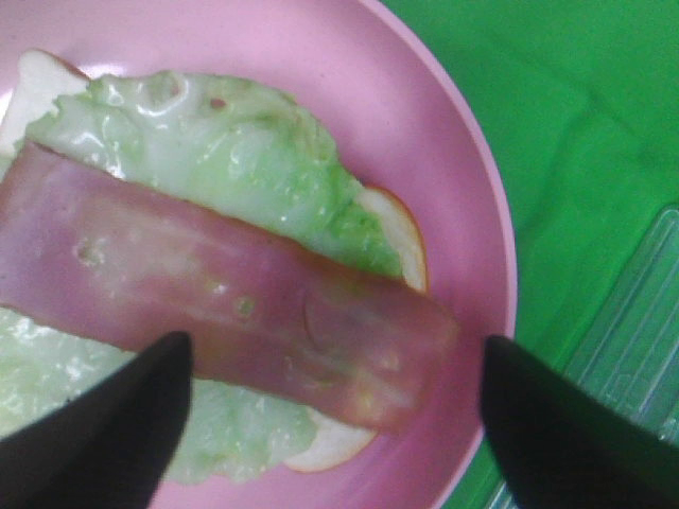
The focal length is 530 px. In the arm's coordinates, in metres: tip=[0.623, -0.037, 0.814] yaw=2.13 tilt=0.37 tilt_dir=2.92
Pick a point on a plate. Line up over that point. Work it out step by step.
Plate: pixel (401, 124)
Spot straight below the gripper: (308, 334)
Offset right in the picture ≈ 0.032 m
Offset up in the picture ≈ 0.061 m
Picture right, in the arm's axes = (cos(yaw), sin(yaw)) = (cos(2.13), sin(2.13)) = (-0.531, 0.848)
Picture up, in the arm's axes = (-sin(yaw), cos(yaw)) = (-0.848, -0.531)
Move = offset right × picture right + offset up × picture up = 0.032 × (-0.531, 0.848) + 0.061 × (-0.848, -0.531) = (-0.069, -0.005) m
New position = tip + move = (0.623, -0.037) + (-0.069, -0.005) = (0.554, -0.042) m
Distance to move = √((-0.069)² + (-0.005)²) = 0.069 m
Lined up to begin with (within 0.02 m)? 0.069 ≥ 0.02, so no
